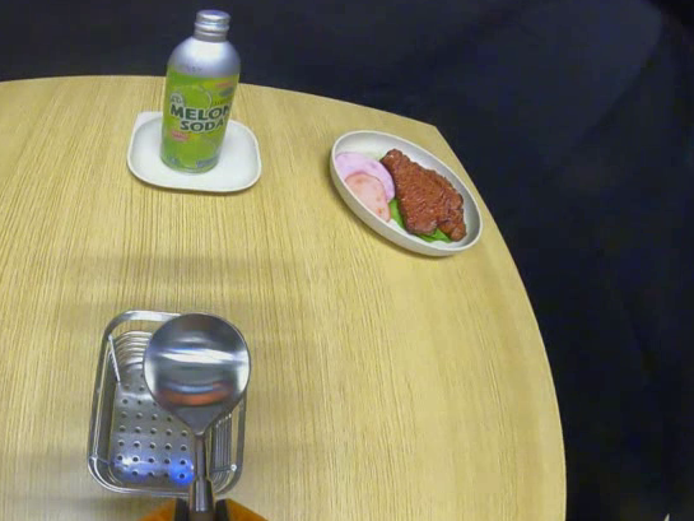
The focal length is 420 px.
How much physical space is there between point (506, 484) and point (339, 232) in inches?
12.80

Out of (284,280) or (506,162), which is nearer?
(284,280)

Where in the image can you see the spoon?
(196, 368)

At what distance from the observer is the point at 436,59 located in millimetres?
626

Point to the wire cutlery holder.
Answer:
(129, 441)

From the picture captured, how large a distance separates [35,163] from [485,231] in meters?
0.54

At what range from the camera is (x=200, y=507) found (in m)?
0.11

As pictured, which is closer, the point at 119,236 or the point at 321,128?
the point at 119,236

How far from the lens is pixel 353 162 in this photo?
1.543ft

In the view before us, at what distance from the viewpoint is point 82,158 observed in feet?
1.18

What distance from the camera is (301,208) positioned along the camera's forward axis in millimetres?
421

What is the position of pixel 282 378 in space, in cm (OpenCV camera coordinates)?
(-4.7, 10.1, 29.9)

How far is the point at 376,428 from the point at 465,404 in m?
0.10

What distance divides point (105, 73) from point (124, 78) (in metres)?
0.09

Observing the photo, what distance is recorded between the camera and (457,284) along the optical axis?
446mm

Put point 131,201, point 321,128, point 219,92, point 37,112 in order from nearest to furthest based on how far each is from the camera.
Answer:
1. point 219,92
2. point 131,201
3. point 37,112
4. point 321,128

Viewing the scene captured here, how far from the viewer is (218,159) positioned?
0.40 meters

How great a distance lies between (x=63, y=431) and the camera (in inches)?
8.13

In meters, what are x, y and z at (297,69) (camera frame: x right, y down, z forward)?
(-0.050, -0.365, 0.628)
